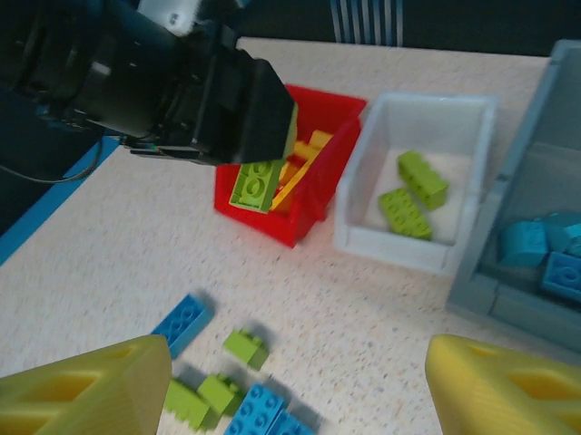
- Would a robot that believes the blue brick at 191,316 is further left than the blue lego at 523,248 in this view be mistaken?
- No
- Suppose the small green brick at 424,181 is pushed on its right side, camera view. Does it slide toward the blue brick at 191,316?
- Yes
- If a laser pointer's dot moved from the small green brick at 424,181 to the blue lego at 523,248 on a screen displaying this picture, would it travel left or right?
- Right
